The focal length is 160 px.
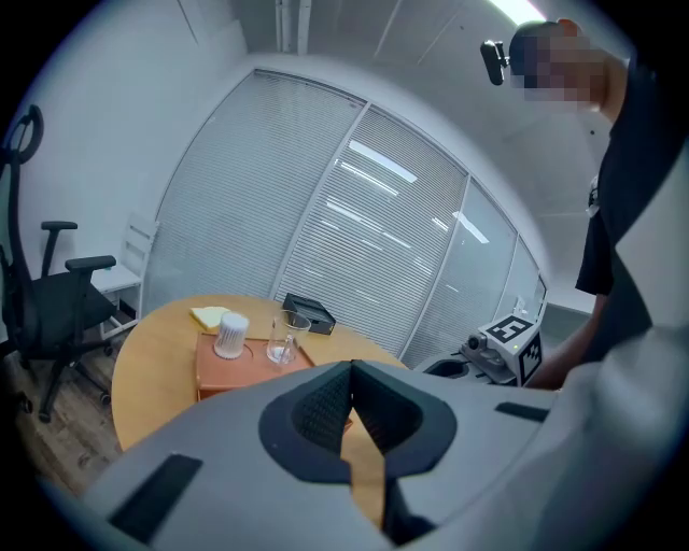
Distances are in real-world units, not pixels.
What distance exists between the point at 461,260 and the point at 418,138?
1.131 meters

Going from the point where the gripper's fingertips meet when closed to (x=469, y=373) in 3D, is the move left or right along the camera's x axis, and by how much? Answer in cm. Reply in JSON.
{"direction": "right", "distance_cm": 14.6}

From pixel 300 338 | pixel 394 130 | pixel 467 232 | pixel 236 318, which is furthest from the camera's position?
pixel 467 232

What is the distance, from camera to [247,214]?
2.974 feet

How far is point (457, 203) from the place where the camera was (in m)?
1.195

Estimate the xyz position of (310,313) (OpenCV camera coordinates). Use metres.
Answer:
(-0.168, 0.177, 0.746)

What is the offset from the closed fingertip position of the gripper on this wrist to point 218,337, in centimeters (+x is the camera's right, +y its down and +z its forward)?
(-24.7, 6.1, 13.7)

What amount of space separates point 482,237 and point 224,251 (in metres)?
2.177

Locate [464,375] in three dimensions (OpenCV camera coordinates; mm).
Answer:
(147, 123, 157)

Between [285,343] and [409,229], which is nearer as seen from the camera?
[285,343]

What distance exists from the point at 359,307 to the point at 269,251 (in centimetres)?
70.1

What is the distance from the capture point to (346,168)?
0.990 meters

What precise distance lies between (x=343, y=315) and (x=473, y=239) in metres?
1.359

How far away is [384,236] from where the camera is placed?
109.5 centimetres

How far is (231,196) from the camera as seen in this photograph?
86.9cm

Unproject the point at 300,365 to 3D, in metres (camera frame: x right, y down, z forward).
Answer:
(-0.104, 0.205, 0.339)

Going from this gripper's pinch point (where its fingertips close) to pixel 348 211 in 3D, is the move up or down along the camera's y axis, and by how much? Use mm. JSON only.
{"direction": "up", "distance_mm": 483}

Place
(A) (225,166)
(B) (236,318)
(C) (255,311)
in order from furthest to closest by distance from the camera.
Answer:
(A) (225,166)
(C) (255,311)
(B) (236,318)

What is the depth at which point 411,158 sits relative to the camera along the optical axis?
1.071 m

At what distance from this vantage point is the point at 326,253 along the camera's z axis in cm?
103.3

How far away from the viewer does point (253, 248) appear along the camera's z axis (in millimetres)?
941

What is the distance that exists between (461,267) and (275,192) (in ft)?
5.208

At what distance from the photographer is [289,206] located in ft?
3.133

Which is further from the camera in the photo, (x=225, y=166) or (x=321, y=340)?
(x=225, y=166)

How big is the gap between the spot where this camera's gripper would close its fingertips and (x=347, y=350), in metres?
0.616

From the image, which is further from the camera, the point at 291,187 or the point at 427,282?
the point at 427,282

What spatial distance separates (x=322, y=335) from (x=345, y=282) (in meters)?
0.439
